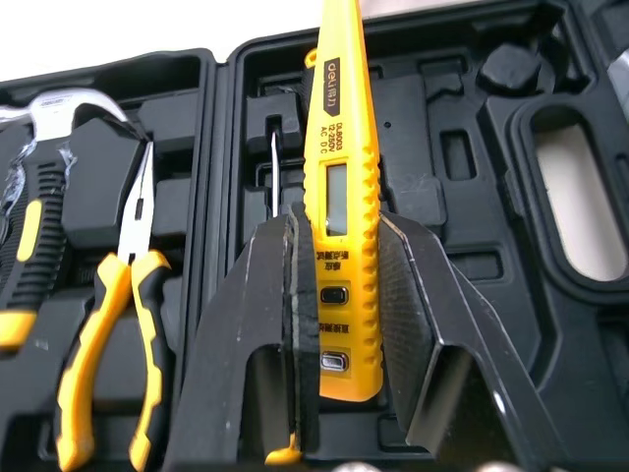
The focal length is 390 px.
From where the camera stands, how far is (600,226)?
177 mm

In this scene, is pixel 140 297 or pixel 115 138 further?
pixel 115 138

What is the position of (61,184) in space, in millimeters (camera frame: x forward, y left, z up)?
(212, 141, 28)

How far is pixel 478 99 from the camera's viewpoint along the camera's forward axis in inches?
8.32

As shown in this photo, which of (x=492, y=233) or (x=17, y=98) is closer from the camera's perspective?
(x=492, y=233)

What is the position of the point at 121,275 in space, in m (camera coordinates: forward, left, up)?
(0.185, 0.094, -0.020)

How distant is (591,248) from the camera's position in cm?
18.0

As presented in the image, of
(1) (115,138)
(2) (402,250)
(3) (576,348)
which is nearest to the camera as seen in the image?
(2) (402,250)

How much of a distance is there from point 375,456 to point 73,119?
0.244 m

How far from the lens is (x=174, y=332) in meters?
0.170

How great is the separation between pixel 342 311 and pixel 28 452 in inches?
7.10

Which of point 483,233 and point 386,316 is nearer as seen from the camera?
point 386,316

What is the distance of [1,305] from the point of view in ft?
0.610

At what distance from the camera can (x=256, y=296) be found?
0.203 feet

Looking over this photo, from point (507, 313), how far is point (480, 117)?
0.102 meters

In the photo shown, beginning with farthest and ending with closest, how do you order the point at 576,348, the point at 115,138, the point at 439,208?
the point at 115,138 → the point at 439,208 → the point at 576,348

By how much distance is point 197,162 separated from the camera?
198 mm

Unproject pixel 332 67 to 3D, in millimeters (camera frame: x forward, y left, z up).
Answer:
(102, -5, 45)

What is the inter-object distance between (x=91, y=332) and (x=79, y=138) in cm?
11.6

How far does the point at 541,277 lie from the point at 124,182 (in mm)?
207

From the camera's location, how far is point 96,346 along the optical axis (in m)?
0.176

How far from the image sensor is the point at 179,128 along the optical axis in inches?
8.39

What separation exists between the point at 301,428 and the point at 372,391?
3.3cm
